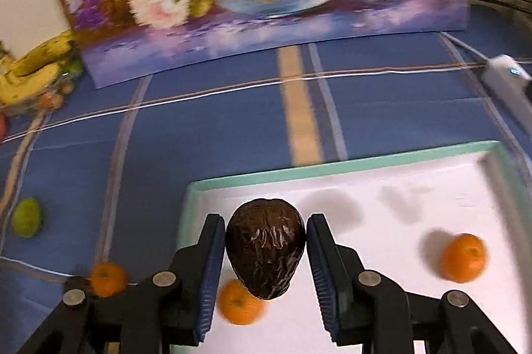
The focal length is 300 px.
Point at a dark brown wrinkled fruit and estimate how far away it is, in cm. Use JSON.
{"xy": [265, 232], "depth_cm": 11.0}
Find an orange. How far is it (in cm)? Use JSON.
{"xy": [464, 258], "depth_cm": 17.3}
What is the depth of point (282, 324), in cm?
19.7
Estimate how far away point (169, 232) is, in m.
0.259
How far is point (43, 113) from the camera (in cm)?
42.8
